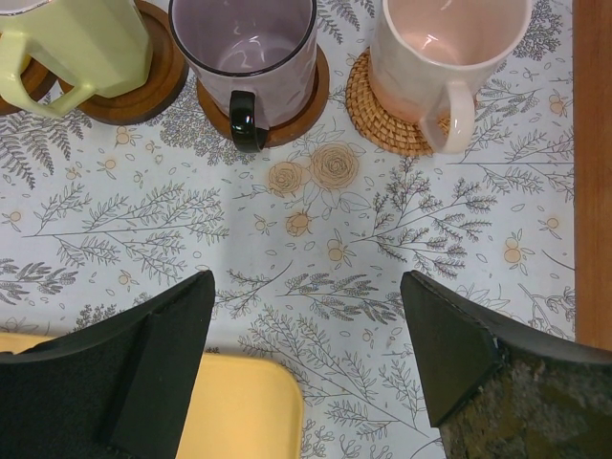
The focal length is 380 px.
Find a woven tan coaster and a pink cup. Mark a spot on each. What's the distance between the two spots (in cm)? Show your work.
Woven tan coaster: at (378, 110), depth ≈ 30.3 cm
Pink cup: at (449, 38), depth ≈ 28.3 cm
Gap in the image plane ≈ 7.1 cm
Depth gap = 30.3 - 28.3 = 2.0 cm
Total distance = √(gap in the image plane² + depth gap²) = √(7.1² + 2.0²) = 7.4 cm
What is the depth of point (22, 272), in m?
0.299
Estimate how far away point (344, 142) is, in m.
0.307
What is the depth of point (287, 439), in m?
0.275
